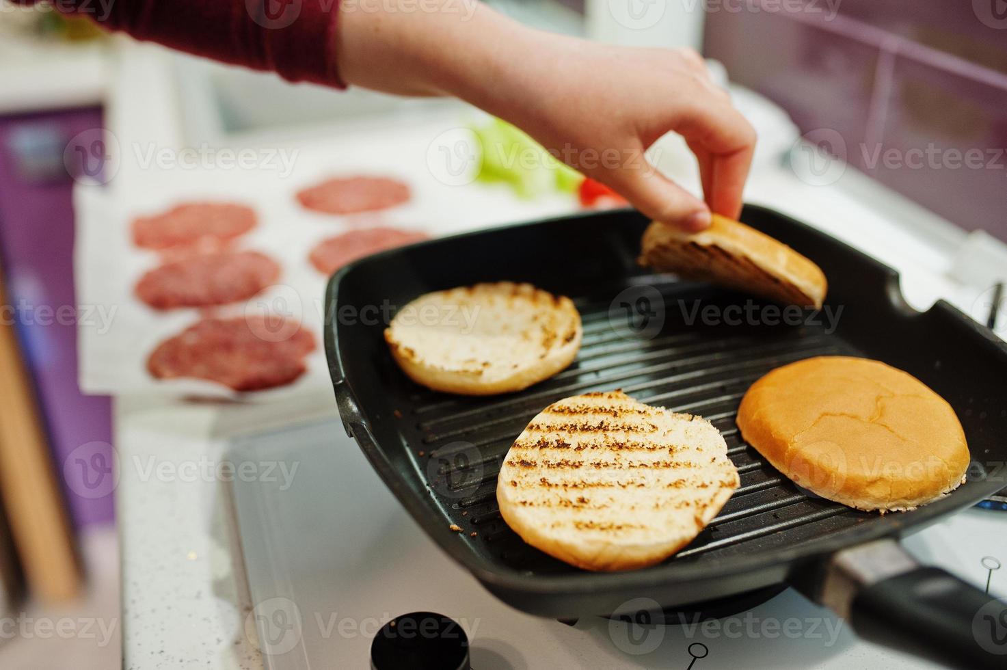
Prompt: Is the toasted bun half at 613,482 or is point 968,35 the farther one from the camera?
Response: point 968,35

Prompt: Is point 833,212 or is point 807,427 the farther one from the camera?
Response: point 833,212

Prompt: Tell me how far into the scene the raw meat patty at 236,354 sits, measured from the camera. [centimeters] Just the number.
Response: 66.8

